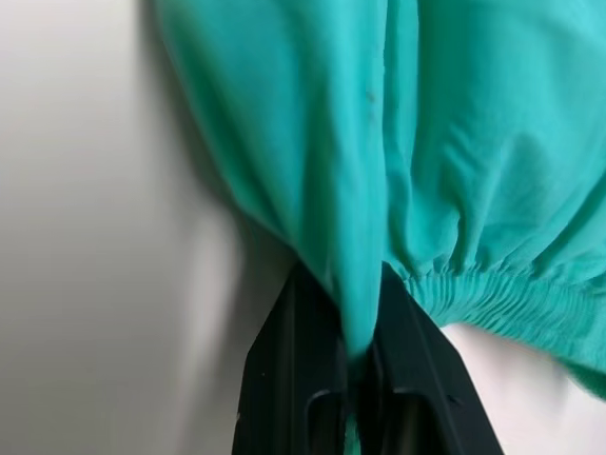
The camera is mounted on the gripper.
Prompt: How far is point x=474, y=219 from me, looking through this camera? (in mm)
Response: 89 millimetres

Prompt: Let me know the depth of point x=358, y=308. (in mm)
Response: 65 millimetres

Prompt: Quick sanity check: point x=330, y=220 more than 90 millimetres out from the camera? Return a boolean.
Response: False

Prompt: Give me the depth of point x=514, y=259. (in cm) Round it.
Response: 10 centimetres

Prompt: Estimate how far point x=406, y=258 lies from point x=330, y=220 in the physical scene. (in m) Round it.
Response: 0.03 metres

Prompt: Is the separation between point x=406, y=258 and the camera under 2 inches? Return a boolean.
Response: False

